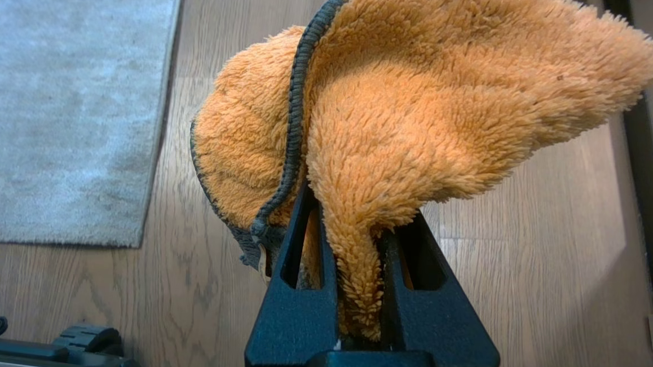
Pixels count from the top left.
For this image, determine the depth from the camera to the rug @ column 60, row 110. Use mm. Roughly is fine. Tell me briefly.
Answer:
668 millimeters.
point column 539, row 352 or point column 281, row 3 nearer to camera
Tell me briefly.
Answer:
It looks like point column 539, row 352 is nearer.
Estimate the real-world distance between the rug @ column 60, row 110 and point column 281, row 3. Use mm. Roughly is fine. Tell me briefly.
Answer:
Straight line: 476 millimeters.
